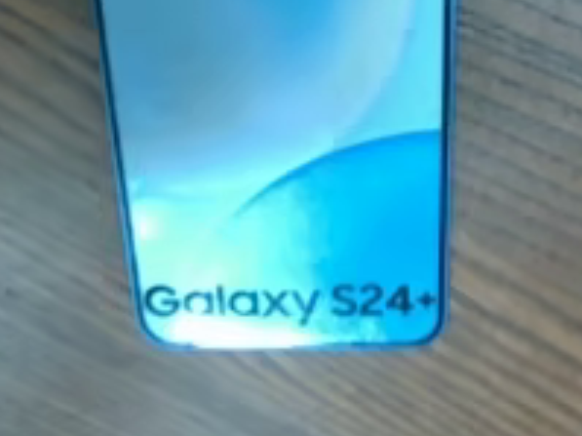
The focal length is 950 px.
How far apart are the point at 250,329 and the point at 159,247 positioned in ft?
0.10

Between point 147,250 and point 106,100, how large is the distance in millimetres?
36

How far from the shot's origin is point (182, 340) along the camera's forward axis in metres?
0.23

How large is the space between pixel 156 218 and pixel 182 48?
0.137 feet

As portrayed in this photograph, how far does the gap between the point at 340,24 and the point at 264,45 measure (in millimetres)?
16

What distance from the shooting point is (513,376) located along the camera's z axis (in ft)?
0.80

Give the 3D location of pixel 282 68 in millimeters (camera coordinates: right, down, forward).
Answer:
(-2, -32, 201)

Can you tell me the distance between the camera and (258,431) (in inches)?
10.15

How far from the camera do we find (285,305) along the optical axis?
0.23 meters

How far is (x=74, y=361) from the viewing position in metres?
0.25

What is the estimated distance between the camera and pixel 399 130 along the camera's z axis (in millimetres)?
206

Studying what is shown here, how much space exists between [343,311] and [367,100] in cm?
5.4

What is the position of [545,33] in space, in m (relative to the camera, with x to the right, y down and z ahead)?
(0.055, -0.040, 0.203)

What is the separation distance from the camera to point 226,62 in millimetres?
201

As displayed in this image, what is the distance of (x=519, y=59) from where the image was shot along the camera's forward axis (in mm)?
206

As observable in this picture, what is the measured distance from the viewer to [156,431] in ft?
0.85

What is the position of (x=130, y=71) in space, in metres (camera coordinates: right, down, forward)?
(-0.034, -0.031, 0.203)
